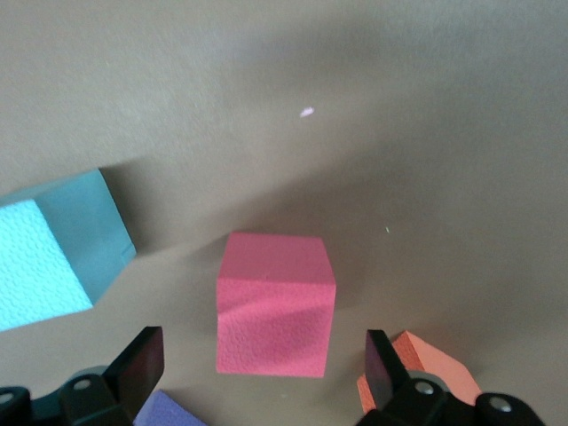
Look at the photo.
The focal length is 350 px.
A hand sweeping in sideways from the left side of the frame would come level with which one first, the purple block located at [161, 410] or the pink block located at [275, 281]?
The purple block
Tearing strips off a print of this image starting at its bottom, which of the light blue block located at [66, 243] or the purple block located at [161, 410] is torn away first?
The purple block
If this photo were turned upside down, which would then appear higher in it: the purple block located at [161, 410] or the pink block located at [275, 281]?
The purple block
Where, left or right, would the purple block located at [161, 410] be in a left-right mirrored copy of the picture?
Right
Suppose the light blue block located at [66, 243] moved straight down the image without any sideways drift. Would it end up in the left half of the frame?
Yes
Which of the light blue block located at [66, 243] or the purple block located at [161, 410] would a ball rolled straight from the camera at constant speed take longer to hit, if aimed at each in turn?
The purple block
